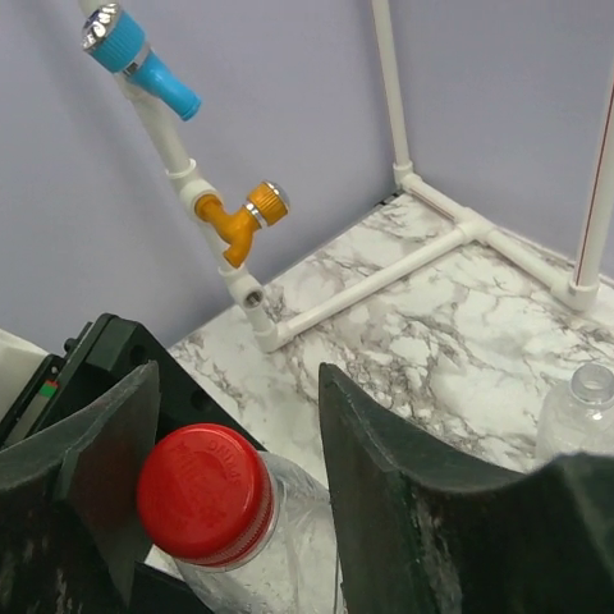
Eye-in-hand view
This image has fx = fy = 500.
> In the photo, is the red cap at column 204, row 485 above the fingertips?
No.
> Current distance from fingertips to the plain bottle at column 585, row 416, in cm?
The gap is 35.3 cm.
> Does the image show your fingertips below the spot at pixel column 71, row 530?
No.
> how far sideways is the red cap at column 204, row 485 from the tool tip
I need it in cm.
About 0.7 cm left.
